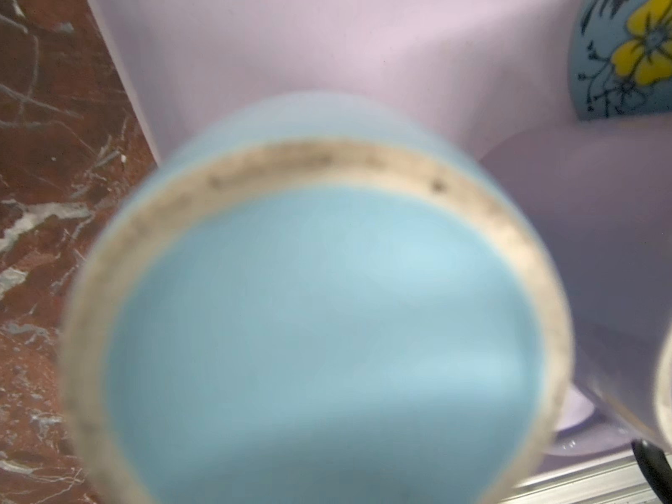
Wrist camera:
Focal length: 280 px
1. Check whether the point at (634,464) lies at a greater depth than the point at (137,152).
yep
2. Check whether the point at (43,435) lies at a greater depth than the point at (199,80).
yep
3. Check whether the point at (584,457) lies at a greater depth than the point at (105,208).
yep
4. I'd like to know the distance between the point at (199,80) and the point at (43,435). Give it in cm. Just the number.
20.2
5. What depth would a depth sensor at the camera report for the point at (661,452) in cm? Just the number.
14.6
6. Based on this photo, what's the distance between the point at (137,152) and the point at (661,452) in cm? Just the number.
29.1
